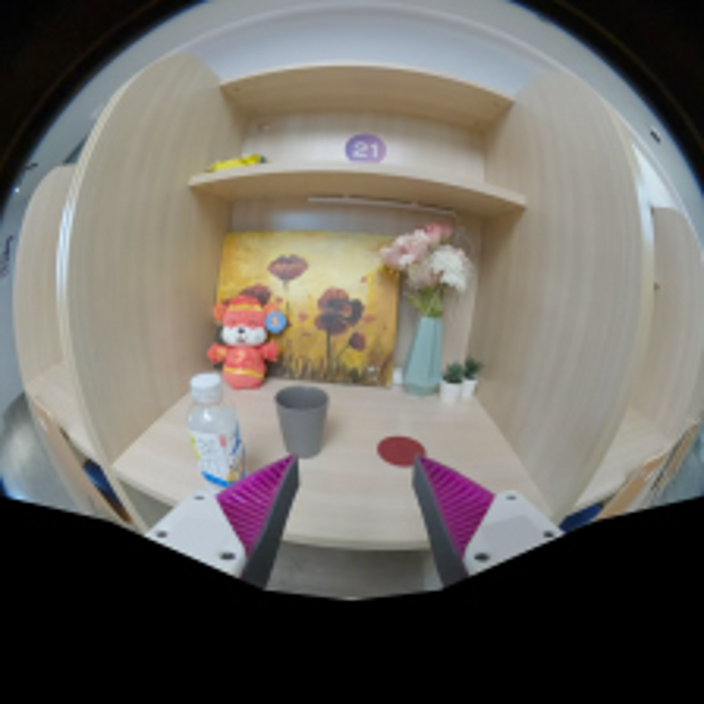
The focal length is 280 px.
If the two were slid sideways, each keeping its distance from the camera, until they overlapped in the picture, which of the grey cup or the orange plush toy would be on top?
the grey cup
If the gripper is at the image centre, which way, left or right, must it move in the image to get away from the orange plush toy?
right
